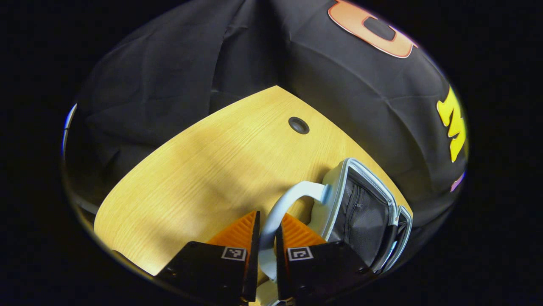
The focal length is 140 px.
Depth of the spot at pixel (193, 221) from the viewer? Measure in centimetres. 11.2cm
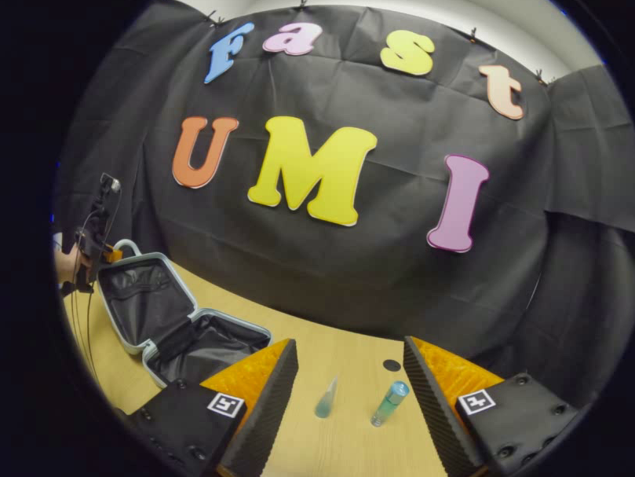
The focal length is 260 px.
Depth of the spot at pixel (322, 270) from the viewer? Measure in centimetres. 80.4cm
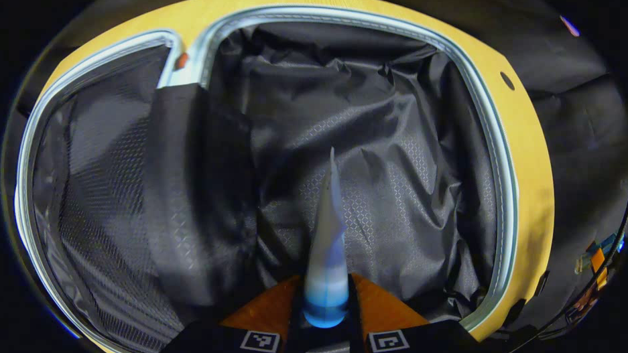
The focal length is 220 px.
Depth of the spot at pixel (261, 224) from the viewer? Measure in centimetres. 14.2cm
